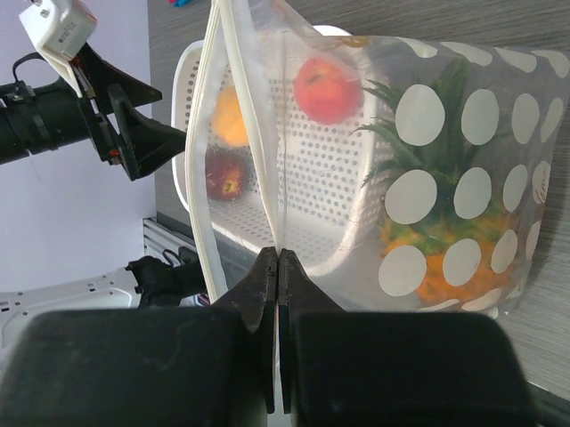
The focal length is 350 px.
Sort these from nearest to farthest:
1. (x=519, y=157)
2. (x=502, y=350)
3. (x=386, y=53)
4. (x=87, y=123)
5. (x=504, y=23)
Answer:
(x=502, y=350) → (x=386, y=53) → (x=519, y=157) → (x=504, y=23) → (x=87, y=123)

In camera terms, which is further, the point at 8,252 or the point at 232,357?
the point at 8,252

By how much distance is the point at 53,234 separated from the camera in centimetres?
77.1

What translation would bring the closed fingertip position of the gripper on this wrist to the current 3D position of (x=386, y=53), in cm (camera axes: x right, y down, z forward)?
(5.2, -9.6, 2.0)

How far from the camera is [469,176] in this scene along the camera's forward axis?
19.9cm

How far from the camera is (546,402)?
29.9 centimetres

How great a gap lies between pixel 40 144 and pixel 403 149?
1.057 feet

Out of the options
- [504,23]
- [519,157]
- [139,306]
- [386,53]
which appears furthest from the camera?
[139,306]

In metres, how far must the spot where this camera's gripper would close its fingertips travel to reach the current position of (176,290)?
0.501

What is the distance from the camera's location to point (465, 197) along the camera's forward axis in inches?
7.94

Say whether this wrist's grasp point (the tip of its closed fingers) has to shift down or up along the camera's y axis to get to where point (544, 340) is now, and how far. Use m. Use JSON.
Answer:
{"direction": "down", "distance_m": 0.087}

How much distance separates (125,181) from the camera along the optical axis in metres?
0.848

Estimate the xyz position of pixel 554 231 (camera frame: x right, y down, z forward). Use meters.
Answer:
(0.210, 0.015, 0.270)

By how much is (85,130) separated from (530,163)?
37.3 centimetres

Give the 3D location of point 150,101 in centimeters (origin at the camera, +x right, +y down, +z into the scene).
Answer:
(-17.4, -14.2, 44.3)

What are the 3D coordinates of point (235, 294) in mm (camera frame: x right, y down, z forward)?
(-13, 22, 92)

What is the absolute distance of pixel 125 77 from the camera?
0.398m

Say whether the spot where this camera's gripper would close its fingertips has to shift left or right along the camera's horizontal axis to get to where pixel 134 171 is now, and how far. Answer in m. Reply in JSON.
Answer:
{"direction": "left", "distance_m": 0.152}

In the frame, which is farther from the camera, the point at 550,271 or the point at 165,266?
the point at 165,266

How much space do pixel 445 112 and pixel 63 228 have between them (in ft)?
2.771

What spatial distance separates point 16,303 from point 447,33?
23.24 inches

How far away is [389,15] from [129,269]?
0.516m

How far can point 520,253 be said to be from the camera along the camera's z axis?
0.831 feet

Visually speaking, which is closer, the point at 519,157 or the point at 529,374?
the point at 519,157

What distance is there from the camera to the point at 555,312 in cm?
27.7

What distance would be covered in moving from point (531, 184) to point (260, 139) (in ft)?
0.668

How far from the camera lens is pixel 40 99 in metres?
0.312
